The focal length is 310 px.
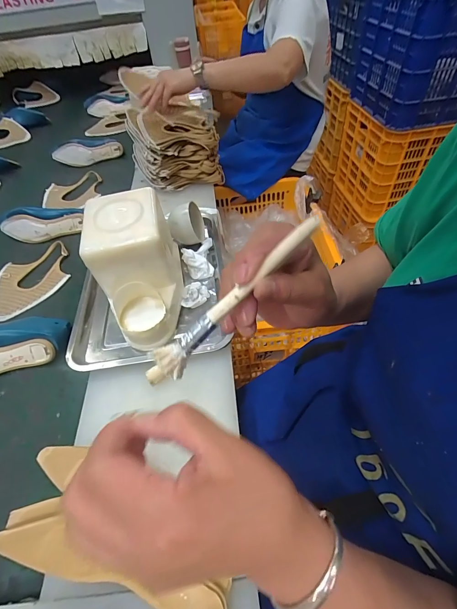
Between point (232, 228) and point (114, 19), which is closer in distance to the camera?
point (232, 228)

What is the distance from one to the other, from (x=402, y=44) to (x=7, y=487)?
59.32 inches

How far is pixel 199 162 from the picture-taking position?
847mm

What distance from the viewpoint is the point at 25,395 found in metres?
0.578

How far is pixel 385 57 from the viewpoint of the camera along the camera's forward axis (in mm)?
1087

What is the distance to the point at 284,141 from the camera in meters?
1.049

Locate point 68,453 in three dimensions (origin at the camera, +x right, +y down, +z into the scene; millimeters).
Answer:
(-208, 193, 406)

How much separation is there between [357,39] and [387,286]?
5.056ft

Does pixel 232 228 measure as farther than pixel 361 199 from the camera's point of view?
No

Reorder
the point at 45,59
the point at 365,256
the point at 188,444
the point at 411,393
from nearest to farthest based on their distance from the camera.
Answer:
the point at 188,444 < the point at 411,393 < the point at 365,256 < the point at 45,59

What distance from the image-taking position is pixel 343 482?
1.078ft

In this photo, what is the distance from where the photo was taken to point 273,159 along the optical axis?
107.2 cm

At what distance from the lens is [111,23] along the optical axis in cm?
157.3

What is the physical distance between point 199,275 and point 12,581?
1.728 ft

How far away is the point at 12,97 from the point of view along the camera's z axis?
1930 mm

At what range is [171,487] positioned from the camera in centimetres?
14.5

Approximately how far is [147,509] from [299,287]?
6.15 inches

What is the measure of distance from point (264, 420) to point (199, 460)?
375mm

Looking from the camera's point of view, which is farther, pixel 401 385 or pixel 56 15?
pixel 56 15

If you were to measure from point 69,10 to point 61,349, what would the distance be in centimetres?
186.4

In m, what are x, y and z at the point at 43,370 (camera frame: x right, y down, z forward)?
(-0.360, 0.128, 0.607)

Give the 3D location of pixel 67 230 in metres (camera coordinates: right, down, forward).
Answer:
(-0.463, -0.214, 0.899)

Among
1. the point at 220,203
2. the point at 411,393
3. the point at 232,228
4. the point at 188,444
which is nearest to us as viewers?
the point at 188,444
